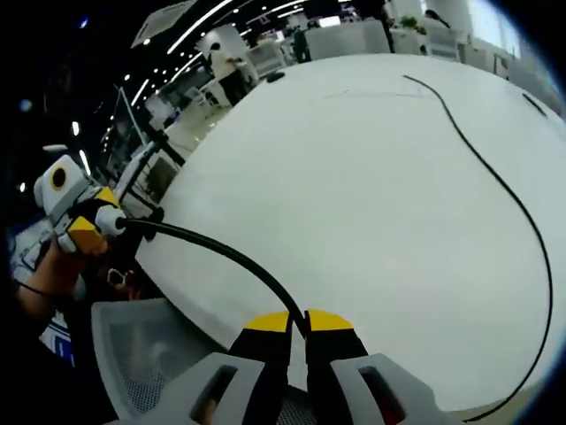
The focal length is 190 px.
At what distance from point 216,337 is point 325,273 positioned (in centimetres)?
17.3

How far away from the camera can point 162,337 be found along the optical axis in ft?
0.635

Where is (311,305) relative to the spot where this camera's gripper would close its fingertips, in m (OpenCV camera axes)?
(0.018, 0.029, 0.058)

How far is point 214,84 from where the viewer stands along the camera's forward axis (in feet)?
9.765

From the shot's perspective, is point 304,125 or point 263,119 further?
point 263,119

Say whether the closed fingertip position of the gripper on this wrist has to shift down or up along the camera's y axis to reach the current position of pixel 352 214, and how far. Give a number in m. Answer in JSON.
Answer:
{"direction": "up", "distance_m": 0.068}

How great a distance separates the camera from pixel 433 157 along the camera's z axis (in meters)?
0.207

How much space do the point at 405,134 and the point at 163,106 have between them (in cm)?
602.6

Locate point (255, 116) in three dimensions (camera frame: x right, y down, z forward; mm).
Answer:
(-114, -326, 517)

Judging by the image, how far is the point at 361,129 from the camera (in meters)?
0.295

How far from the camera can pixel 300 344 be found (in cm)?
16.4

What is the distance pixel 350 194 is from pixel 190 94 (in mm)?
5105

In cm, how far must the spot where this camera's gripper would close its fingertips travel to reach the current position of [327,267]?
8.3

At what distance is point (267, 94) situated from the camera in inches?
24.15

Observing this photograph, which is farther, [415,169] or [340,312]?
[415,169]

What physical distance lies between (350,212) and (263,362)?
0.653 ft

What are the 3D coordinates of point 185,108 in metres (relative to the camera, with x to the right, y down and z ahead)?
(-3.226, -3.397, 4.274)

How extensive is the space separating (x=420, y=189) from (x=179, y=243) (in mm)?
427

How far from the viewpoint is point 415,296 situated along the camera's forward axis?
14.3 cm

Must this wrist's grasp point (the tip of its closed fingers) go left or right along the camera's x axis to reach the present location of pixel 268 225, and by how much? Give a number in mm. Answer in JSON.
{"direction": "left", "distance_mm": 36}

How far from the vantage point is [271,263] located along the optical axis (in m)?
0.230

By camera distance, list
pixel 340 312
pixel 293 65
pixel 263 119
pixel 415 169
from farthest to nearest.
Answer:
1. pixel 293 65
2. pixel 263 119
3. pixel 415 169
4. pixel 340 312

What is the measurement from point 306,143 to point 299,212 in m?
0.153

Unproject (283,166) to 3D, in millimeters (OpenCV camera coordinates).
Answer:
(-14, -96, 321)

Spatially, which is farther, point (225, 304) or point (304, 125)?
point (304, 125)

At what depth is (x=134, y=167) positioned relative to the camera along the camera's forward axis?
41.1cm

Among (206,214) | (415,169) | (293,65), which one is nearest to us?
(415,169)
